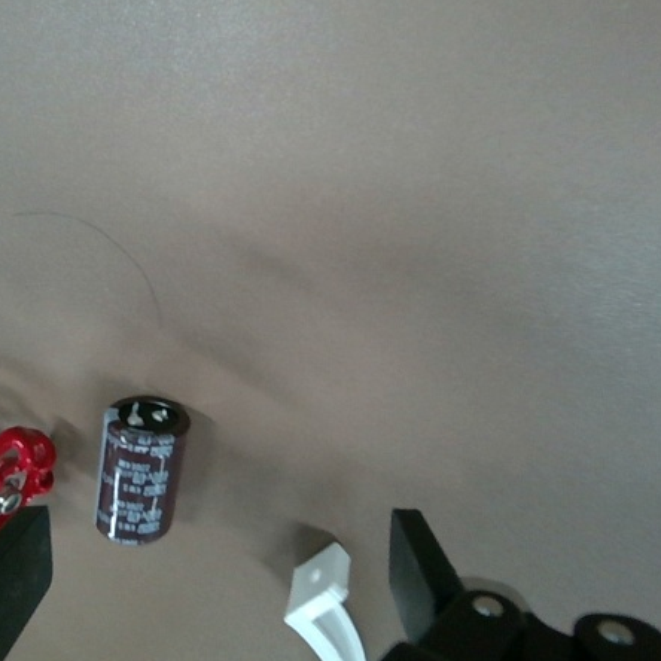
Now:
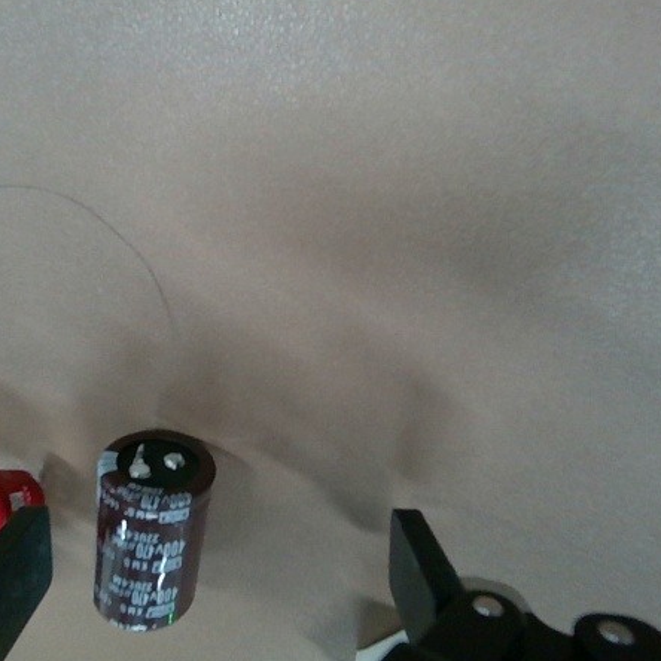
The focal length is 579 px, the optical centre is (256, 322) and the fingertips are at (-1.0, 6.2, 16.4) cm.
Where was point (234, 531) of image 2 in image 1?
[203, 473]
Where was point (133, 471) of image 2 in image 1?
[130, 420]
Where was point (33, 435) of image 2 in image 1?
[46, 403]
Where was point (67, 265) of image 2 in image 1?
[82, 272]
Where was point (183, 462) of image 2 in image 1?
[167, 416]
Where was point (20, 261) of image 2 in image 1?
[45, 268]
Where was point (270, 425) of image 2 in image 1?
[232, 392]
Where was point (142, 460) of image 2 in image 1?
[136, 414]
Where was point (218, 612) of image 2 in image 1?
[189, 541]
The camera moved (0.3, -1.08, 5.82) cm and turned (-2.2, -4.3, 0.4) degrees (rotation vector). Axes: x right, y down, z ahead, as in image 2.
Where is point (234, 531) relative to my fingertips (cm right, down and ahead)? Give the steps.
In image 1: (203, 473)
Lens distortion: small
Without the rotation = (203, 473) rotated by (2.2, 4.3, -0.4) degrees = (248, 449)
Disparity in y = 449 - 531 = -82 px
Pixels from centre = 449 - 322 = 127 px
Depth = (focal length * move down - pixels from centre * move ahead) / disparity = (579 * (-1.08) - 127 * 5.82) / (-82) = (-625.32 - 739.14) / (-82) = -1364.46 / (-82) = 16.6 cm
Right of the camera = (x - centre x) * depth / focal length = (234 - 256) * 16.6 / 579 = -0.6 cm
Down from the camera = (y - centre y) * depth / focal length = (531 - 322) * 16.6 / 579 = 6.0 cm
Offset = (right, down, depth) - fingertips = (-0.6, 6.0, 16.6) - (-1.0, 6.2, 16.4) = (0.4, -0.2, 0.2) cm
Between the fingers? yes
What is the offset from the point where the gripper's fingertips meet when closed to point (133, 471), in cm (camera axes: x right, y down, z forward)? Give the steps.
In image 1: (130, 420)
Lens distortion: small
Without the rotation = (130, 420) rotated by (2.2, 4.3, -0.4) degrees = (176, 397)
Disparity in y = 397 - 471 = -74 px
Pixels from centre = 397 - 322 = 75 px
Depth = (focal length * move down - pixels from centre * move ahead) / disparity = (579 * (-1.08) - 75 * 5.82) / (-74) = (-625.32 - 436.5) / (-74) = -1061.82 / (-74) = 14.3 cm
Right of the camera = (x - centre x) * depth / focal length = (133 - 256) * 14.3 / 579 = -3.0 cm
Down from the camera = (y - centre y) * depth / focal length = (471 - 322) * 14.3 / 579 = 3.7 cm
Offset = (right, down, depth) - fingertips = (-3.0, 3.7, 14.3) - (-1.0, 6.2, 16.4) = (-2.0, -2.5, -2.1) cm
Between the fingers? no
